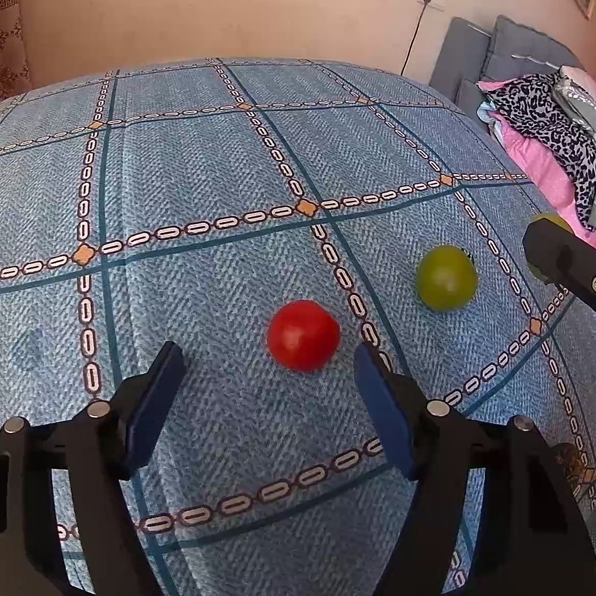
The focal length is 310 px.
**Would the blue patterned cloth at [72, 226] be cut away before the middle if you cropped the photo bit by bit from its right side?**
no

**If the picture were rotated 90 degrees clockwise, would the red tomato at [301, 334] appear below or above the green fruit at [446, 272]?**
above

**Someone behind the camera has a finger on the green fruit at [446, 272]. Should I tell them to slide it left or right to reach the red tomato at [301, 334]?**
left

